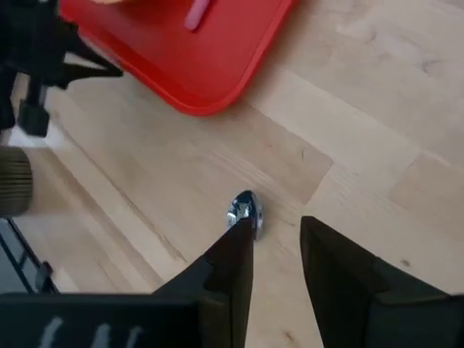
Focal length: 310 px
To get my fingers lined up with the spoon, which way and how far do I move sideways? A rough figure will do. Answer: left: 1 cm
What forward advance puts the fingertips level with the spoon? A rough figure will do. Answer: 17 cm
